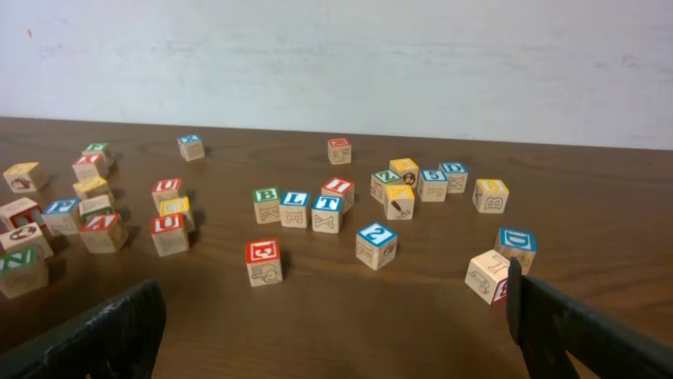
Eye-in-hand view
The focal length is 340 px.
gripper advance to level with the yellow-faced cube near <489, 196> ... 29.2 cm
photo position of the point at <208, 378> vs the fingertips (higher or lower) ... lower
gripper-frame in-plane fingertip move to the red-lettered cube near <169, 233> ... 16.6 cm to the left / 11.1 cm down
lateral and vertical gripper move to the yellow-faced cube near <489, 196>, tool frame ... 18.3 cm to the right / 10.5 cm down
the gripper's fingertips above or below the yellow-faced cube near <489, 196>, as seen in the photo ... below
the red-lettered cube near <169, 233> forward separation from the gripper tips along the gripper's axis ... 21.8 cm
